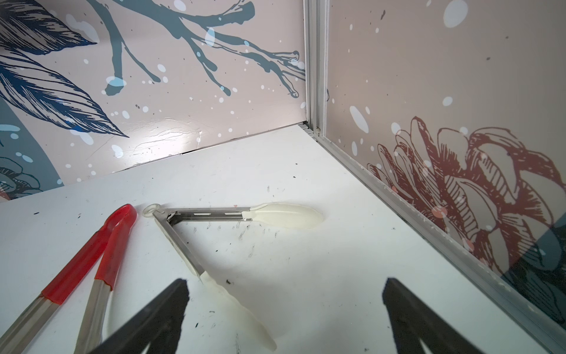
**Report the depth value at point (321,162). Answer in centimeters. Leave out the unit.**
36.3

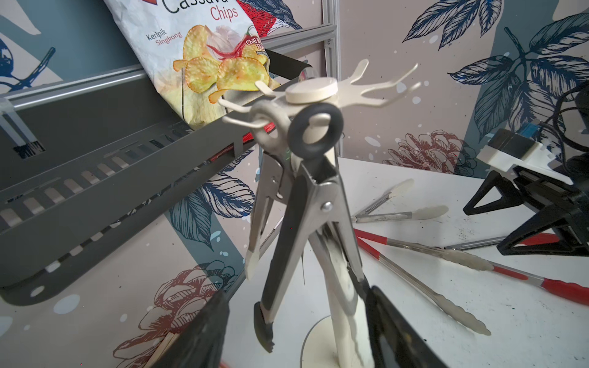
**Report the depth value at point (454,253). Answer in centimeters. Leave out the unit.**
42.5

